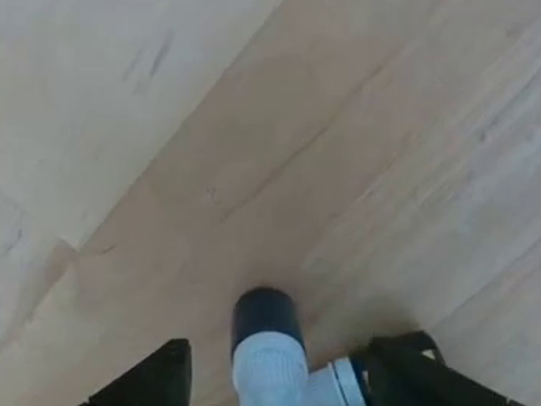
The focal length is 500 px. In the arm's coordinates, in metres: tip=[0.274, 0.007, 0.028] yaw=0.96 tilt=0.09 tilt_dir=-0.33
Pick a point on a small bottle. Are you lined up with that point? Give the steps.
Small bottle: at (267, 356)
Going straight down, the gripper lands at: (276, 354)
Error right in the image ≈ -0.002 m
Error up in the image ≈ 0.000 m
Image right, in the arm's axes = (cos(yaw), sin(yaw)) = (cos(0.96), sin(0.96)) = (0.574, 0.819)
Image up, in the arm's axes = (-sin(yaw), cos(yaw)) = (-0.819, 0.574)
Move = error right × image right + error up × image up = -0.002 × (0.574, 0.819) + 0.000 × (-0.819, 0.574) = (-0.001, -0.002) m
Target = tip + move = (0.274, 0.007) + (-0.001, -0.002) = (0.273, 0.005) m
Distance to move = √((-0.001)² + (-0.002)²) = 0.002 m
Lined up (within 0.02 m)? 0.002 < 0.02, so yes
